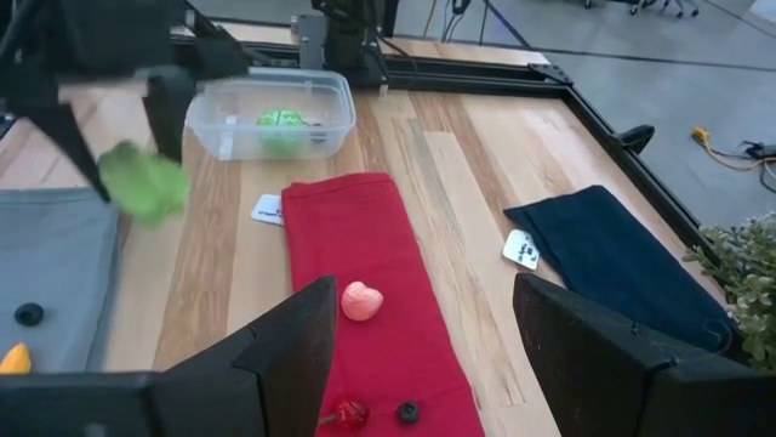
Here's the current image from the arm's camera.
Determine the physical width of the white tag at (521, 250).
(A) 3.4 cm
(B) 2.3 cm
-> (A)
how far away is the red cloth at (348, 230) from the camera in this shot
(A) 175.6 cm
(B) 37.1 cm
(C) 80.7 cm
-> (B)
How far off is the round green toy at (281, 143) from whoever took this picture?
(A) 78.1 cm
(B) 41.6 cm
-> (B)
